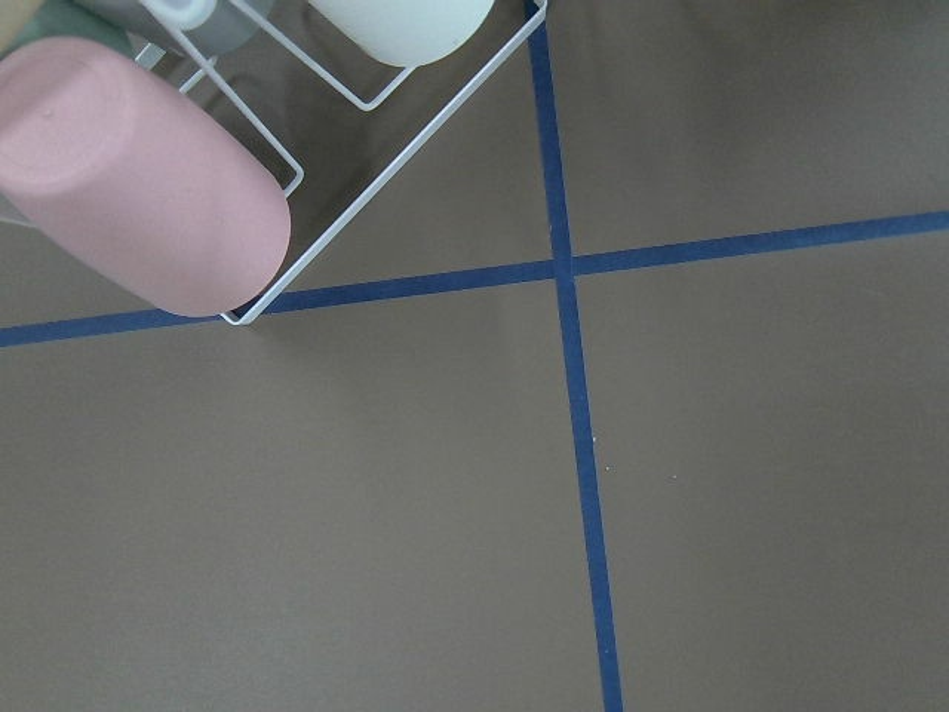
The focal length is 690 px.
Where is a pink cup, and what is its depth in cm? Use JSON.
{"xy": [134, 178], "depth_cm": 21.9}
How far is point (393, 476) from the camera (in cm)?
36.6
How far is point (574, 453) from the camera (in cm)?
36.1
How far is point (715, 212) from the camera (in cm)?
35.0
